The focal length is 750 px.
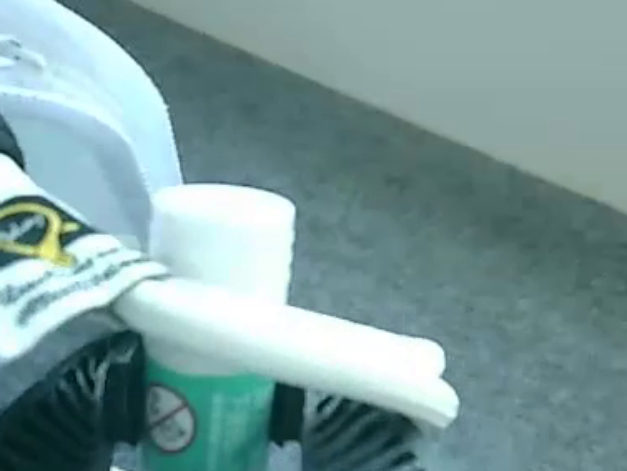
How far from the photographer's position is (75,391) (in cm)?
10.1

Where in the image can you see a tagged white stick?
(338, 353)

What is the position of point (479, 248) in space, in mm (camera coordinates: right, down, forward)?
(97, 8, 453)

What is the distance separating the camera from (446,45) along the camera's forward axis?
1.600 feet

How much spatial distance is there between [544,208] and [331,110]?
0.510ft

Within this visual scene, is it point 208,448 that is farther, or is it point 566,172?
point 566,172

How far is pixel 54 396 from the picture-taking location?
100 mm

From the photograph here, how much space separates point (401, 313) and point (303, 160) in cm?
13.0

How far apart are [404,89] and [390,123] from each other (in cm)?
2.8

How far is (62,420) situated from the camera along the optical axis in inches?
3.80

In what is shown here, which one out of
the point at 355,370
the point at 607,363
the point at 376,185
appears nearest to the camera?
the point at 355,370

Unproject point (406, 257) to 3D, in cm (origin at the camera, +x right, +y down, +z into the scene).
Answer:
(5.3, 1.2, 43.4)

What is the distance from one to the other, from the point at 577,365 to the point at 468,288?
6.6 cm

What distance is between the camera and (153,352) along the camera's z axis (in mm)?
109

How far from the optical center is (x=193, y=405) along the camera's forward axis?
0.355 feet

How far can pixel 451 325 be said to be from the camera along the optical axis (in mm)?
403

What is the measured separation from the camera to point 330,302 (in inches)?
15.62

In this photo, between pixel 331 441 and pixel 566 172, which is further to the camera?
pixel 566 172
